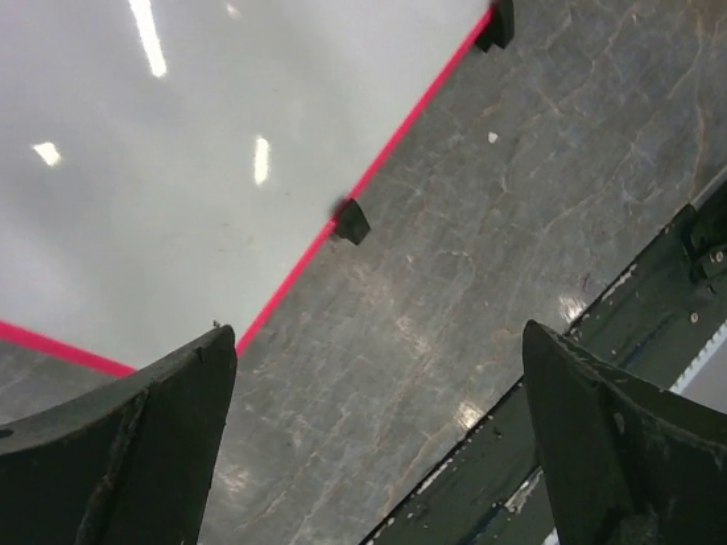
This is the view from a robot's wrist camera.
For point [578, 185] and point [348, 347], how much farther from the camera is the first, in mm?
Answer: 54 millimeters
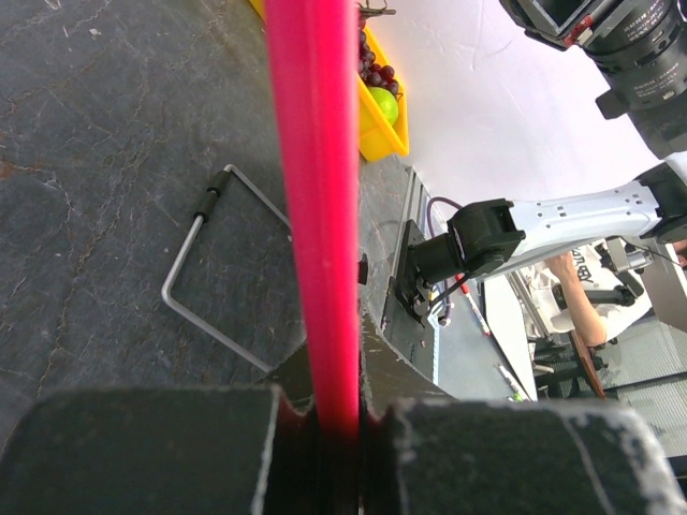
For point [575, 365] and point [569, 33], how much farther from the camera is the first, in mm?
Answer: 3581 millimeters
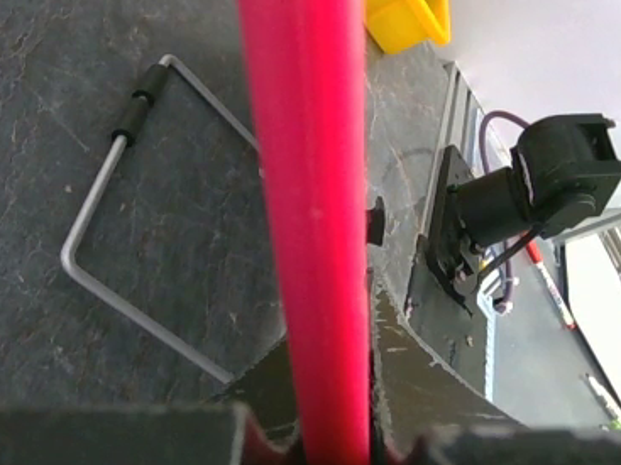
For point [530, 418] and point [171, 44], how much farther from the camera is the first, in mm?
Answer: 253 millimeters
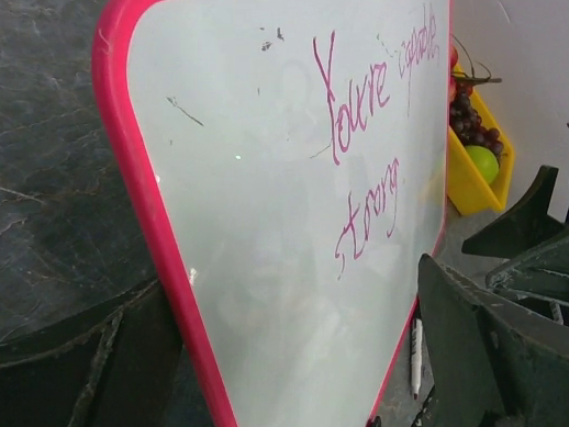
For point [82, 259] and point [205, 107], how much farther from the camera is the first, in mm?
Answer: 133 millimeters
